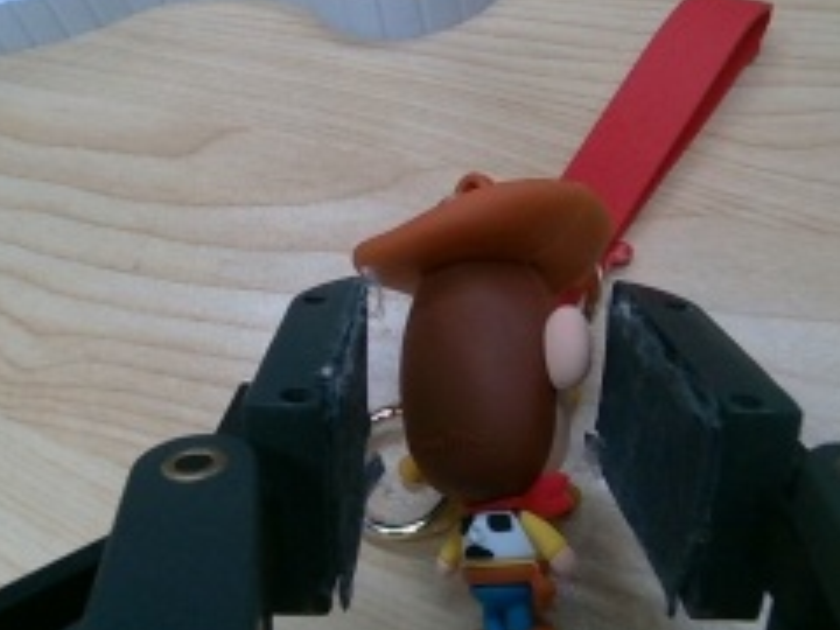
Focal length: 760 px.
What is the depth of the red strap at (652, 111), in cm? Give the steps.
Physical size ~ 1.7 cm
Opposite edges: (619, 90), (690, 135)
Apparent size = sqrt((690 - 619)**2 + (135 - 90)**2) = 84 px
Distance from the camera = focal length * physical size / apparent size = 760 * 1.7 / 84 = 15.4 cm
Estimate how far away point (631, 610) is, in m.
0.11
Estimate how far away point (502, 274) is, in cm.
9.5
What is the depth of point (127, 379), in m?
0.15
